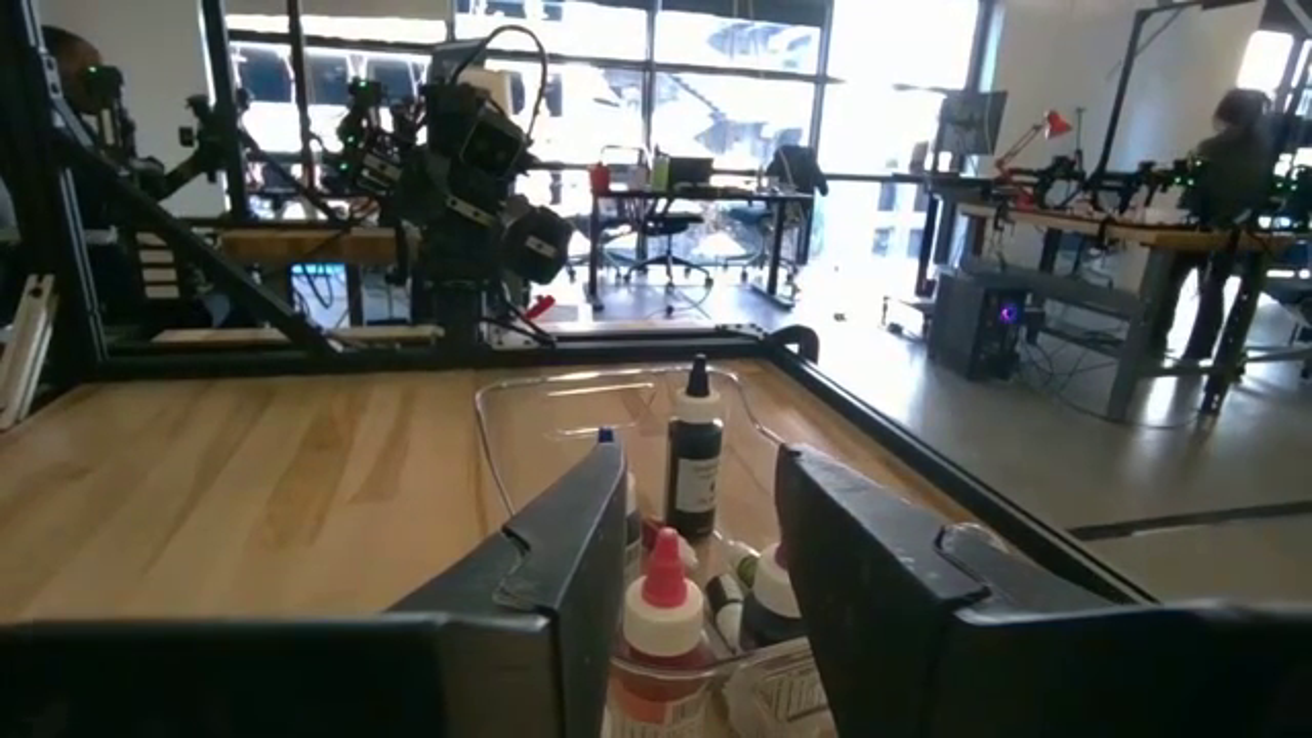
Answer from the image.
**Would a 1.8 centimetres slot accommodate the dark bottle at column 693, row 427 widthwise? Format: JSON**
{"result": false}

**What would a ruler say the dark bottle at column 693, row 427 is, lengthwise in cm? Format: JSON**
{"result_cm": 12.1}

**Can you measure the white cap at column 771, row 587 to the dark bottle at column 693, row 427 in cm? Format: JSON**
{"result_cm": 17.4}

